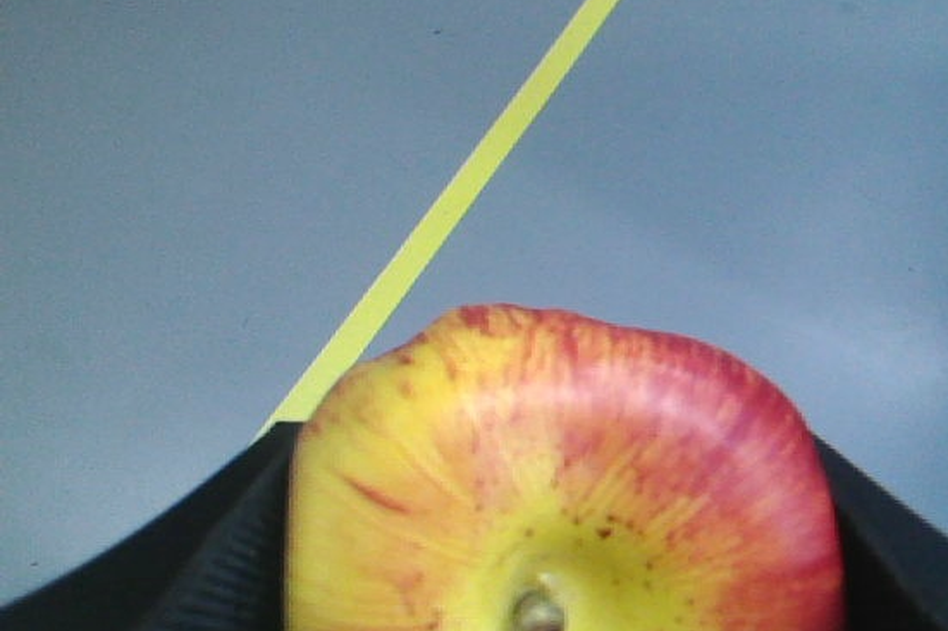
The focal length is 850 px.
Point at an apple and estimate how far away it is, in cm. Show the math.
Location: (563, 513)
Opposite edges: (289, 509), (831, 509)
Size in pixels = 831 - 289 = 542 px
Real size ≈ 5.8 cm
Distance = focal length × real size / size in pixels = 850 × 5.8 / 542 = 9.1 cm
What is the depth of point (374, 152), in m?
1.488
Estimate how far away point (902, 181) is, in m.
1.408
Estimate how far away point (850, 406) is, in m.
1.211
